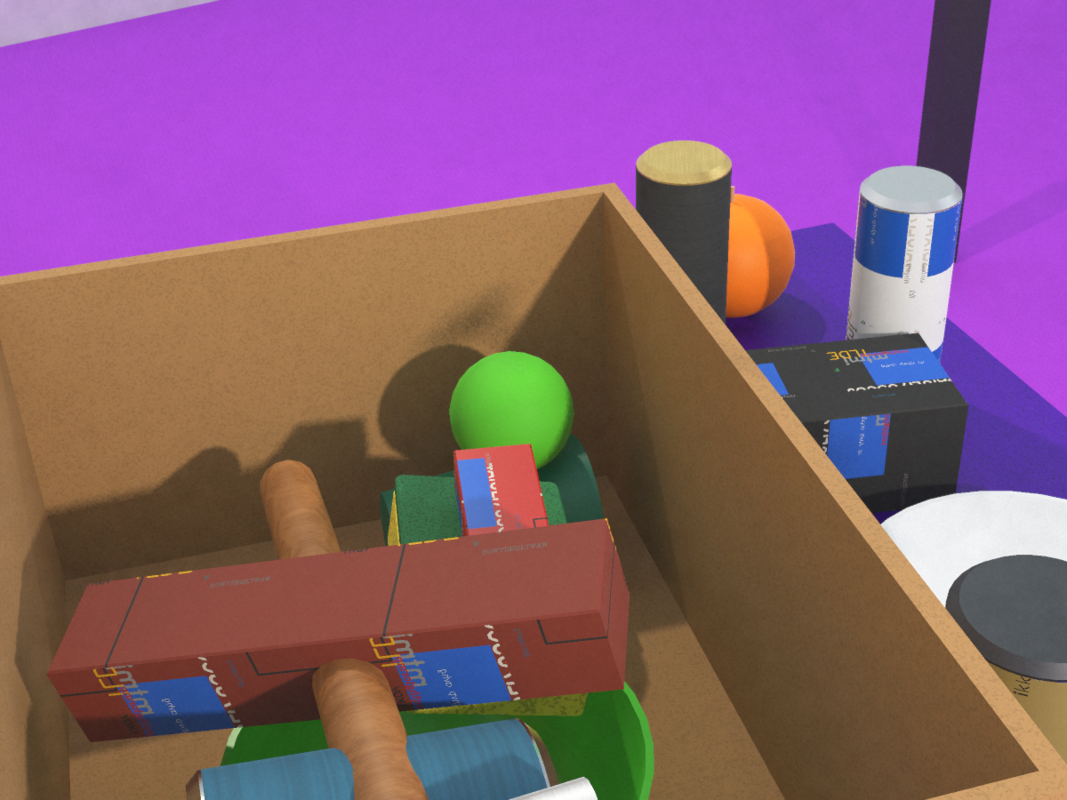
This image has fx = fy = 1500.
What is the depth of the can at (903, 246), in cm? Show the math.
Actual size ≈ 9.0 cm
Endpoints: (892, 334), (914, 167)
Size in the image = √((914 − 892)² + (334 − 167)²) = 168 px
Distance = focal length × actual size ÷ size in the image = 1500 × 9.0 ÷ 168 = 80.4 cm
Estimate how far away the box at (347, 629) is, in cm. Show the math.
Actual size ≈ 20.3 cm
Endpoints: (54, 659), (629, 602)
Size in the image = √((629 − 54)² + (659 − 602)²) = 578 px
Distance = focal length × actual size ÷ size in the image = 1500 × 20.3 ÷ 578 = 52.7 cm
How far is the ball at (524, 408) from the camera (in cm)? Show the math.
Actual size ≈ 5.5 cm
Endpoints: (453, 390), (572, 421)
Size in the image = √((572 − 453)² + (421 − 390)²) = 123 px
Distance = focal length × actual size ÷ size in the image = 1500 × 5.5 ÷ 123 = 67.1 cm
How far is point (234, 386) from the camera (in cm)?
71.8
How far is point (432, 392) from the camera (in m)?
0.750
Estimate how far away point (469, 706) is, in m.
0.565
